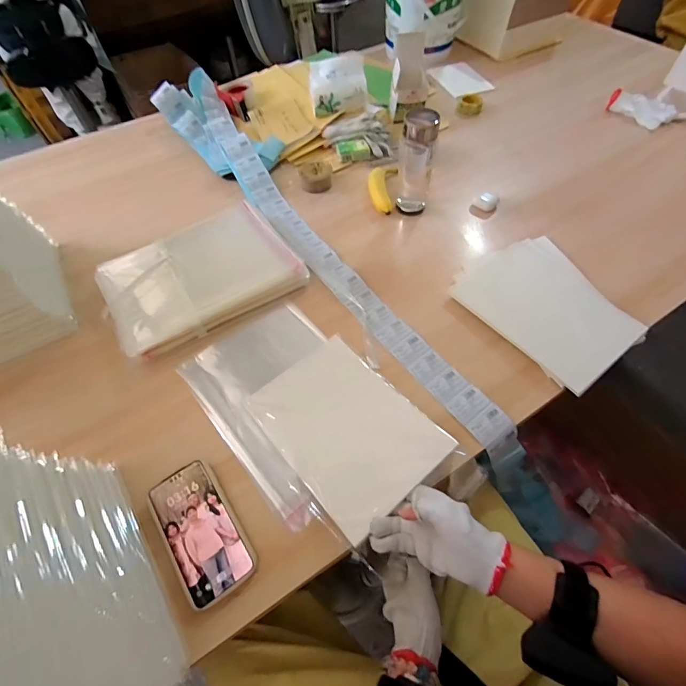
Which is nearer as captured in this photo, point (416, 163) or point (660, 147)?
point (416, 163)

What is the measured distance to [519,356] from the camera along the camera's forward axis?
0.581 metres

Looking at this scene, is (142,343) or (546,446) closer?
(142,343)

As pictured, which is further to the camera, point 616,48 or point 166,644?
point 616,48

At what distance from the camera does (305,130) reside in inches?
36.64

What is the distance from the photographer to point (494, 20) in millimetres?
1128

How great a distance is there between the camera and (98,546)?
1.266ft

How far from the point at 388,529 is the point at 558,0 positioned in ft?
5.241

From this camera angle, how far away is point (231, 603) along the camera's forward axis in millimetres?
431

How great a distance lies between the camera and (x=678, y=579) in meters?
0.893

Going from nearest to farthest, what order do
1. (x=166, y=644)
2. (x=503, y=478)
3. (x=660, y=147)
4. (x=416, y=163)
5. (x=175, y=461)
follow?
(x=166, y=644), (x=175, y=461), (x=416, y=163), (x=503, y=478), (x=660, y=147)

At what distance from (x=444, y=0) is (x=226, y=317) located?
1142 mm

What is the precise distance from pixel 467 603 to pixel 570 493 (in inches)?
29.86

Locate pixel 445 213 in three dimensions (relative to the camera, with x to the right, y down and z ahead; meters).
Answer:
(0.215, -0.271, 0.772)

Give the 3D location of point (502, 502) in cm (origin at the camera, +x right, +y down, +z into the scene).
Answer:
(24.8, 24.8, 57.2)

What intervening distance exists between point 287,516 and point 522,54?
5.011 feet

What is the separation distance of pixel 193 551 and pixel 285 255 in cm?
48.7

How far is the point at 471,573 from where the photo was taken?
385 mm

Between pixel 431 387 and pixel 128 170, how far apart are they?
0.885 metres

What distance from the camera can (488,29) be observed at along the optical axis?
1.156 meters

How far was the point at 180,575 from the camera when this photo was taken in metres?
0.439

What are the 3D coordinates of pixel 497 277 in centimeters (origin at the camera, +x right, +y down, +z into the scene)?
(29.4, -12.4, 69.9)

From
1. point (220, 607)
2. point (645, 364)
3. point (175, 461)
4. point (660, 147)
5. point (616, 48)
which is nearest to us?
point (220, 607)
